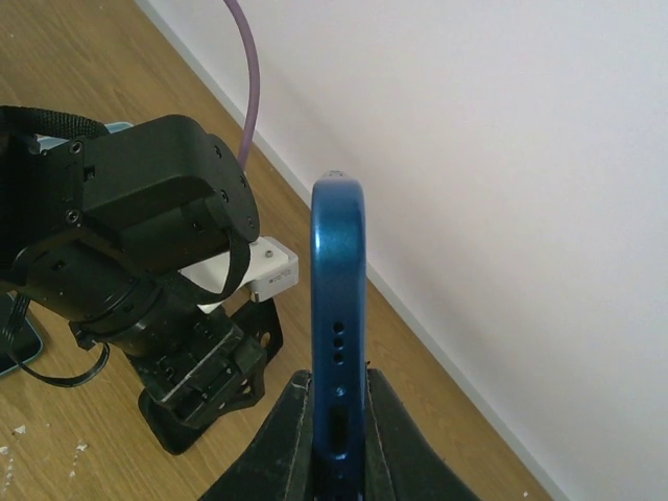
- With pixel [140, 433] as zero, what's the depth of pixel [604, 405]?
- 11.2 cm
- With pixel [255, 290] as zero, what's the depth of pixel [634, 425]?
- 15.1 cm
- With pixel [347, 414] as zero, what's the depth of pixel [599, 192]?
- 30.2 cm
